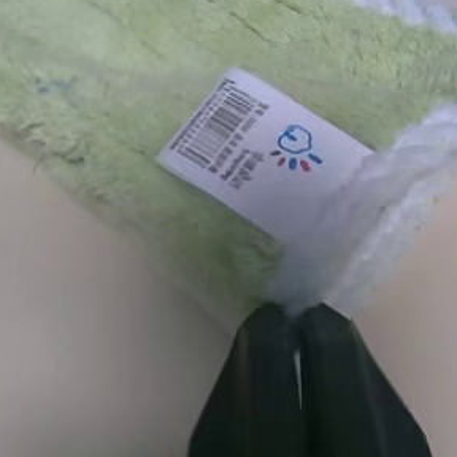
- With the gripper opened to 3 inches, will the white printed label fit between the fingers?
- yes
